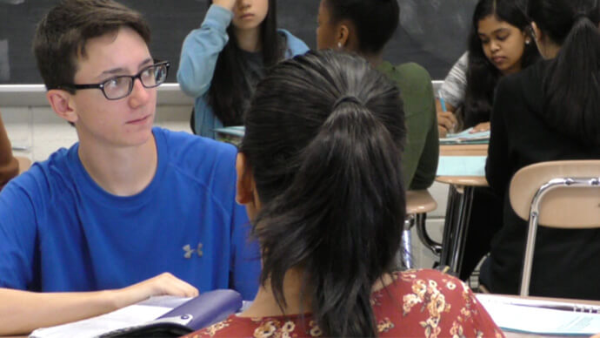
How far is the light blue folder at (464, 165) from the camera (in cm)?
579.3
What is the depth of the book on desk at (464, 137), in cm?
643.0
